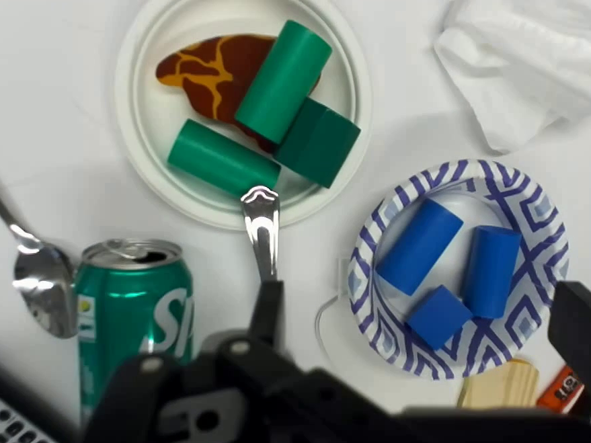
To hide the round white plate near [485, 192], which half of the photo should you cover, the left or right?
right
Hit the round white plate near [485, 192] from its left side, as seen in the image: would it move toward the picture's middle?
no
